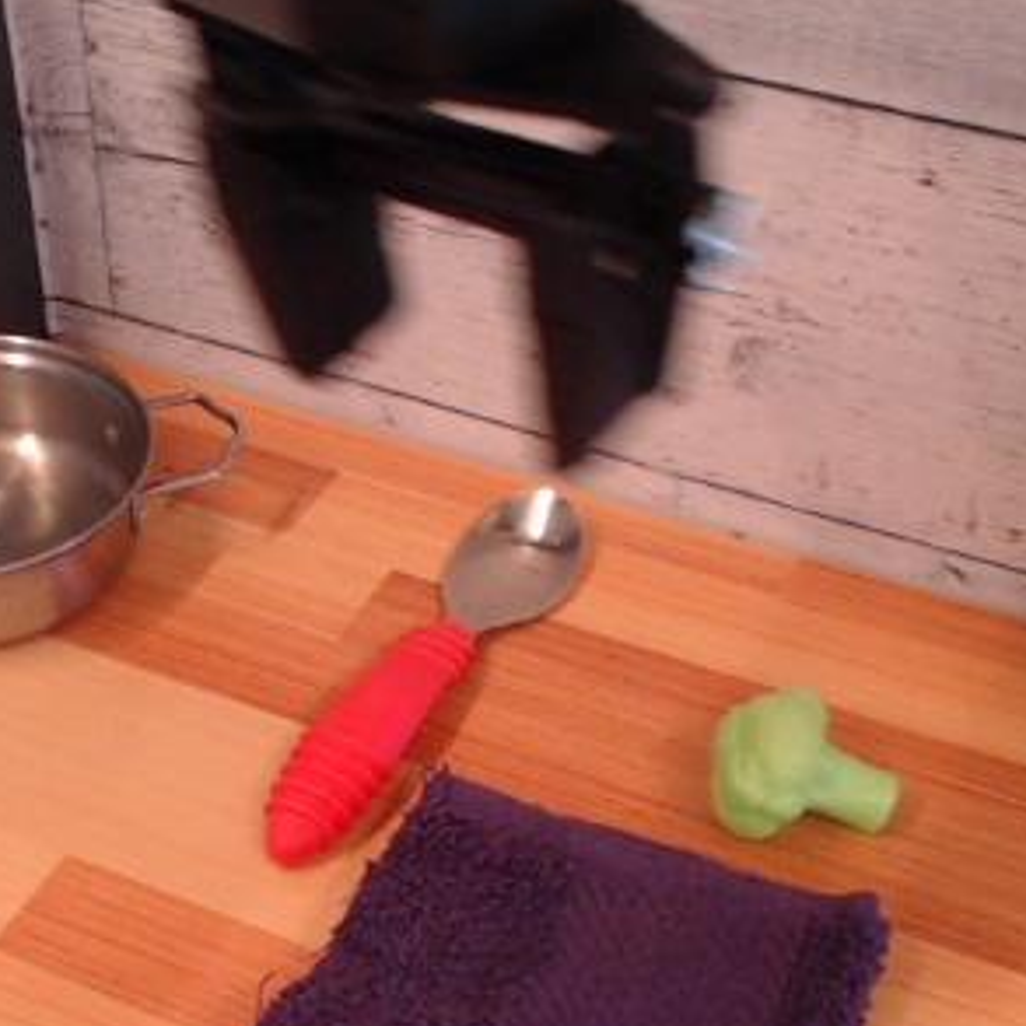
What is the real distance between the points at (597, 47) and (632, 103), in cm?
1.6
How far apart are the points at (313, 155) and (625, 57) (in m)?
0.063
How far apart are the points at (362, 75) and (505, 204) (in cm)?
2.9
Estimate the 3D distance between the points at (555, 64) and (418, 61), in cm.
1.9
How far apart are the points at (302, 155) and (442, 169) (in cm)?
3.0
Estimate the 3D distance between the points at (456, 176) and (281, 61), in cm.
3.1
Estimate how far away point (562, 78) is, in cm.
29.4
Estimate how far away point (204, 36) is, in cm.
33.8
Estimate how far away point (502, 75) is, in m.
0.297
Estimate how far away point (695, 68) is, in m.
0.288
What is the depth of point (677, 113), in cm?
28.2
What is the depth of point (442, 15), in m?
0.290
